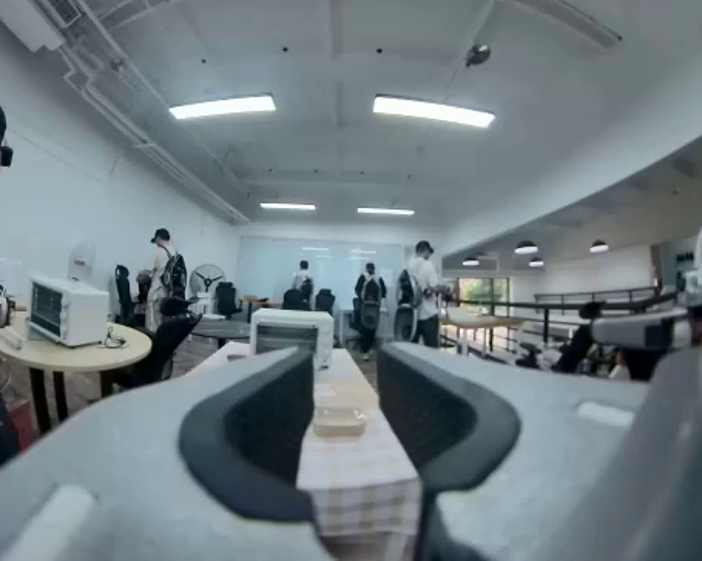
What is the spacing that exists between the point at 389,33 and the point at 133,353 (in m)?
3.365

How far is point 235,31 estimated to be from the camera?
4.609ft

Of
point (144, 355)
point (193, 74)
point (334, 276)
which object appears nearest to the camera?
point (144, 355)

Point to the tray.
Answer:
(338, 423)

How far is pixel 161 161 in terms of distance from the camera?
255.5 centimetres

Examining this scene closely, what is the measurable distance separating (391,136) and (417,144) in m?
0.550

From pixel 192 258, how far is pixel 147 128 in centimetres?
264.7

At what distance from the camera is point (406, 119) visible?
3.034m

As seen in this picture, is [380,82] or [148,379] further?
[380,82]

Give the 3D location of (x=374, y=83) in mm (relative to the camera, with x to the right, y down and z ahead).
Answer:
(337, -2492, 2319)

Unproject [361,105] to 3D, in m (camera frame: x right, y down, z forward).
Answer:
(0.188, -2.495, 2.750)

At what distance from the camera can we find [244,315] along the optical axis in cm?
540.0

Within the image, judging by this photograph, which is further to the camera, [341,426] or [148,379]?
[148,379]

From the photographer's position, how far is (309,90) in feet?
7.978

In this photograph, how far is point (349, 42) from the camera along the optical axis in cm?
168.9

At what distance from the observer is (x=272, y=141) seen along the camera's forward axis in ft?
11.817

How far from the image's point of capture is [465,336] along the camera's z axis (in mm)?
3016

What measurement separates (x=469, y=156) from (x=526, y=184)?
4.360 feet
